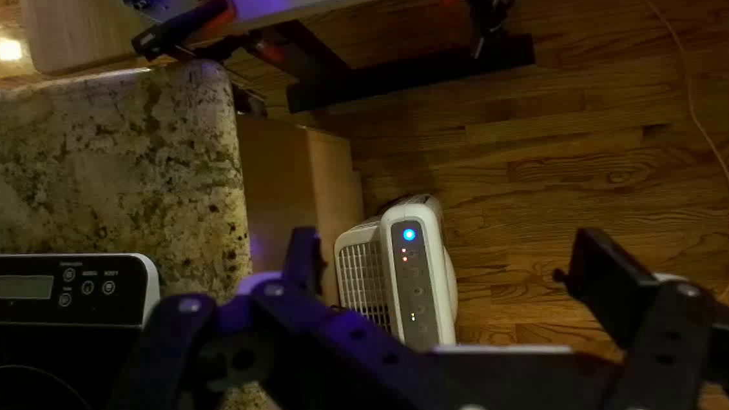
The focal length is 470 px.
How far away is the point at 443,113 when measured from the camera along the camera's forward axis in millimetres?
1285

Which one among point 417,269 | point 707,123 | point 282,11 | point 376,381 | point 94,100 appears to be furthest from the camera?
point 707,123

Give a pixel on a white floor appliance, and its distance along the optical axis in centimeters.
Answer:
[417, 276], 96.3 centimeters

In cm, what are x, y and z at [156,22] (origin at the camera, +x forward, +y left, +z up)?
(50.8, 22.3, 19.7)

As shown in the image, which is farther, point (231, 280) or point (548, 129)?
point (548, 129)

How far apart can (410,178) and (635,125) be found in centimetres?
57.7

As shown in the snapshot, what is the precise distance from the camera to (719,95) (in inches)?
45.23

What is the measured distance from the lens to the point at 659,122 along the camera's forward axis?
1178 mm

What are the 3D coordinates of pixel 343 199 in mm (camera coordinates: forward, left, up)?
(1200, 54, 14)

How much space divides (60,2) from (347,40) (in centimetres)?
86.4

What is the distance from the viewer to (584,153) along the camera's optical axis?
121.9 cm

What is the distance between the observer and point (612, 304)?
0.447ft

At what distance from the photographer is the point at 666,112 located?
1173 mm

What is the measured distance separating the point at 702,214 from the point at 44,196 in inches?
53.65

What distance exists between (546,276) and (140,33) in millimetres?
1132

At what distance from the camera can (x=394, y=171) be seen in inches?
52.23

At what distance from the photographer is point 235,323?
4.37 inches

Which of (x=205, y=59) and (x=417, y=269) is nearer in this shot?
(x=205, y=59)
